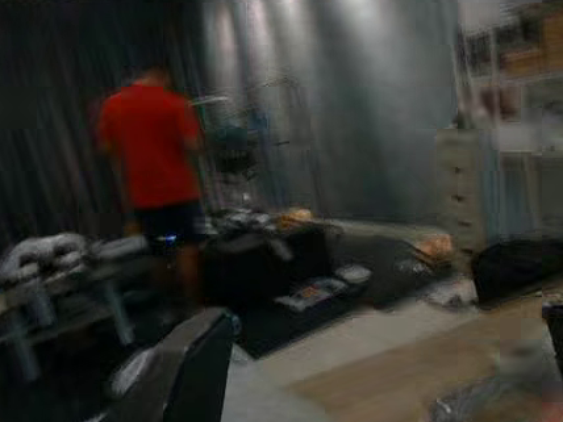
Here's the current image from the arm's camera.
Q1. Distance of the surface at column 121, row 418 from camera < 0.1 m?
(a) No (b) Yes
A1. b

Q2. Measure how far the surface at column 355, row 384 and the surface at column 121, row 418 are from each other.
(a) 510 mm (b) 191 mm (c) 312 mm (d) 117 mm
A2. a

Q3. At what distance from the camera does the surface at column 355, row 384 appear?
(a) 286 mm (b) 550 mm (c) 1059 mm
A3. b

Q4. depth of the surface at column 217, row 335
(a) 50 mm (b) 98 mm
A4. b

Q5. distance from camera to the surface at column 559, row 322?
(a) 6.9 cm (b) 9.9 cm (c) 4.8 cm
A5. b

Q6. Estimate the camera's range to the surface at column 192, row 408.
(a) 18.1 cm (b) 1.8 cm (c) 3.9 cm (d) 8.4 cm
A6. d

